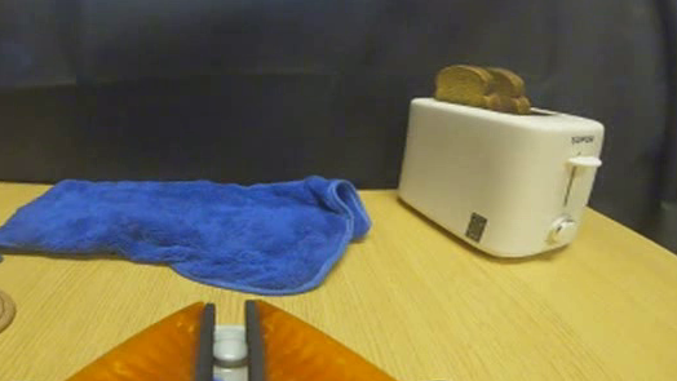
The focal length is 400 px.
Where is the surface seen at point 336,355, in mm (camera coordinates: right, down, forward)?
(3, 54, 105)

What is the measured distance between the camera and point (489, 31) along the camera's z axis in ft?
1.521

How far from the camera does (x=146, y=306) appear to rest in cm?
24.1

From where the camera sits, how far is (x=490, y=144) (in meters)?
0.341

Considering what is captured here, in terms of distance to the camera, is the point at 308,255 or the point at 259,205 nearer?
the point at 308,255

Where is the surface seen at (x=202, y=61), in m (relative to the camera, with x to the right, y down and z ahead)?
(-0.145, -0.166, 0.398)

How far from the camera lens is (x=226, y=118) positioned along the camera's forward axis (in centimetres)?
43.5

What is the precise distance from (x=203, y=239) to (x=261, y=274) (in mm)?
70

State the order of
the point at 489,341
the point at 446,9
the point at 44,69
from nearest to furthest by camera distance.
the point at 489,341
the point at 44,69
the point at 446,9

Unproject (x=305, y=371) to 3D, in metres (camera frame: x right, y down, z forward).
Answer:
(-0.005, 0.055, 0.095)

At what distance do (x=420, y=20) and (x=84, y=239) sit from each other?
18.33 inches

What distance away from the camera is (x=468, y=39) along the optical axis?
0.462m

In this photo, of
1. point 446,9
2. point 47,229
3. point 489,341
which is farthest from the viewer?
point 446,9

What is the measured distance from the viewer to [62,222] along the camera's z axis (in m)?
0.296

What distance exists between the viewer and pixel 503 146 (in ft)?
1.066

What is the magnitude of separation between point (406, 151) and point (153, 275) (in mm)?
332

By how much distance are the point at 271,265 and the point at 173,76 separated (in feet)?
0.871

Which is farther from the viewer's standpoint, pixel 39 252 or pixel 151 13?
pixel 151 13

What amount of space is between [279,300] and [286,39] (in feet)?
1.027

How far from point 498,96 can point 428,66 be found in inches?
5.08

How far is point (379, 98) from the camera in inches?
18.40

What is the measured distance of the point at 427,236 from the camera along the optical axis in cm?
40.5

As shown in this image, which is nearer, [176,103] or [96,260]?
[96,260]
